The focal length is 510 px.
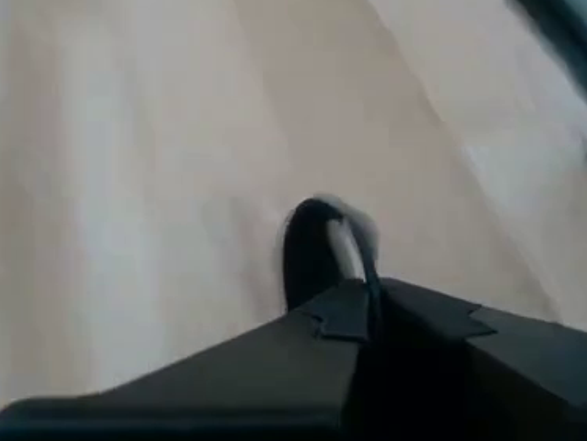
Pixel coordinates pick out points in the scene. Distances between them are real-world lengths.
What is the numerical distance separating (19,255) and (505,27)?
0.572ft

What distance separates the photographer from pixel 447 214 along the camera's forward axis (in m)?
0.141

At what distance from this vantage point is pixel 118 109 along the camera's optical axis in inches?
6.99

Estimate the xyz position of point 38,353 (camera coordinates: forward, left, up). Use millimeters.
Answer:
(138, 67, -35)

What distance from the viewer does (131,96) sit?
0.180 metres

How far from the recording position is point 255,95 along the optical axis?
17.2cm

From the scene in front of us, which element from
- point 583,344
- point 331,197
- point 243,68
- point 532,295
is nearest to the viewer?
point 583,344

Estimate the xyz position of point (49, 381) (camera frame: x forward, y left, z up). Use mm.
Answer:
(134, 62, -41)

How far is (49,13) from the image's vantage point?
0.685 feet

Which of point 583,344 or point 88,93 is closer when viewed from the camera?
point 583,344

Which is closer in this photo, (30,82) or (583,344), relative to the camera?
(583,344)

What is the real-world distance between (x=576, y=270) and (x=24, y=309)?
14.9 cm

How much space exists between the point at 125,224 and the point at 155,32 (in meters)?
0.083

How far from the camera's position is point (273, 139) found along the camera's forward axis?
0.162 metres

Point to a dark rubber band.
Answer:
[321, 240]

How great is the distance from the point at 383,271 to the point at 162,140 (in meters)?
0.084

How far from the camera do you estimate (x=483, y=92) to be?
16.0cm

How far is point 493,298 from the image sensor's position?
0.128m
